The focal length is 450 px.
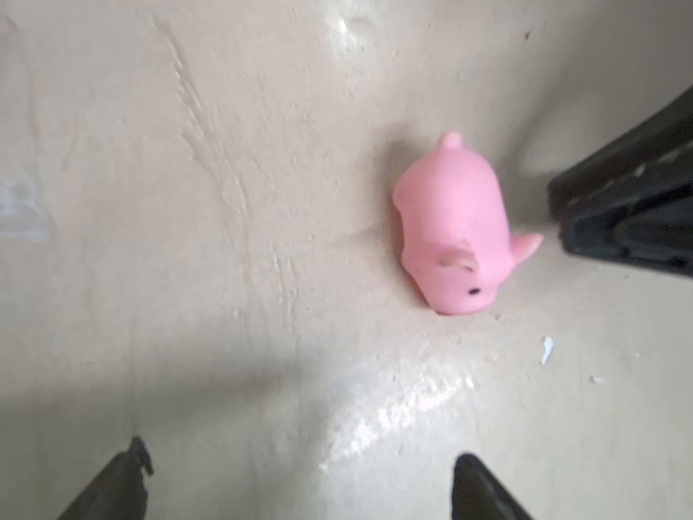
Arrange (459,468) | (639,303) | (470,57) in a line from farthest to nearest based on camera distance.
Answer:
1. (639,303)
2. (470,57)
3. (459,468)

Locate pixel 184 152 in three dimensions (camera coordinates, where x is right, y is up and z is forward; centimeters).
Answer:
(-4.6, 2.9, 12.2)

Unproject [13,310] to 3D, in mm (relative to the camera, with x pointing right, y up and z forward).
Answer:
(-81, -11, 102)

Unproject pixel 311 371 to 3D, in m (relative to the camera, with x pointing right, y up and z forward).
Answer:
(-0.011, -0.029, 0.132)

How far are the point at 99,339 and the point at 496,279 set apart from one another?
10.9cm

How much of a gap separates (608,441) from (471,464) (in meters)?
0.109

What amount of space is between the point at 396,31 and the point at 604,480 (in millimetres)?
163

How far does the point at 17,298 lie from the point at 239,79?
0.082m

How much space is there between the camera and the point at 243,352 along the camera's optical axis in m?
0.124

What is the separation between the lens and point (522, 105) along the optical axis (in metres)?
0.174

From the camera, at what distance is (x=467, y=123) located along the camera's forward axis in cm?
16.3

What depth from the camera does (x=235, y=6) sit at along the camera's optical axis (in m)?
0.131

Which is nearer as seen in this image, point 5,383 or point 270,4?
point 5,383

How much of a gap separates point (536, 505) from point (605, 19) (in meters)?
0.181

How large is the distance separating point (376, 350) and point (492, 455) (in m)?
0.052

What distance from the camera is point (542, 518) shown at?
0.161 meters

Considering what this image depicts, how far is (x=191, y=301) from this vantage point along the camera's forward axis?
0.120m

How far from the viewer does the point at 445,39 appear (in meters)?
0.162

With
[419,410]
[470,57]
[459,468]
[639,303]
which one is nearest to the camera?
[459,468]

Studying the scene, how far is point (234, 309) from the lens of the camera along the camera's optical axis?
124 mm

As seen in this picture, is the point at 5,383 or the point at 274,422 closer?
the point at 5,383

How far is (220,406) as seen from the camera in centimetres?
12.1
